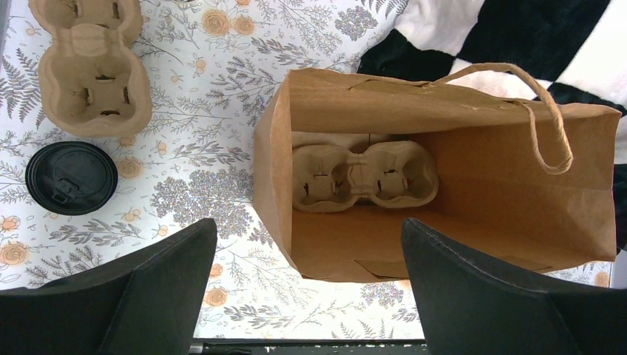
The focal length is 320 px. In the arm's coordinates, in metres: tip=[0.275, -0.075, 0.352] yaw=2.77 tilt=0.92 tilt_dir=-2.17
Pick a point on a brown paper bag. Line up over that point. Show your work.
Brown paper bag: pixel (523, 205)
Going straight down, the gripper lands at: (289, 212)
Error right in the picture ≈ 0.250 m
Error up in the picture ≈ -0.003 m
Picture right, in the arm's axes = (cos(yaw), sin(yaw)) = (cos(2.77), sin(2.77)) = (-0.932, 0.363)
Picture up, in the arm's axes = (-sin(yaw), cos(yaw)) = (-0.363, -0.932)
Move = error right × picture right + error up × picture up = 0.250 × (-0.932, 0.363) + (-0.003) × (-0.363, -0.932) = (-0.232, 0.094) m
New position = tip + move = (0.275, -0.075) + (-0.232, 0.094) = (0.043, 0.019) m
Length of the move = √((-0.232)² + 0.094²) = 0.250 m
Lined up before moving (within 0.02 m)? 0.250 ≥ 0.02, so no
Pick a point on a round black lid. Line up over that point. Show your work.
Round black lid: pixel (70, 168)
Going straight down, the gripper lands at: (289, 212)
Error right in the picture ≈ -0.225 m
Error up in the picture ≈ 0.038 m
Picture right, in the arm's axes = (cos(yaw), sin(yaw)) = (cos(2.77), sin(2.77)) = (-0.932, 0.363)
Picture up, in the arm's axes = (-sin(yaw), cos(yaw)) = (-0.363, -0.932)
Move = error right × picture right + error up × picture up = -0.225 × (-0.932, 0.363) + 0.038 × (-0.363, -0.932) = (0.196, -0.117) m
New position = tip + move = (0.275, -0.075) + (0.196, -0.117) = (0.471, -0.192) m
Length of the move = √(0.196² + (-0.117)²) = 0.228 m
Lined up before moving (within 0.02 m)? 0.228 ≥ 0.02, so no
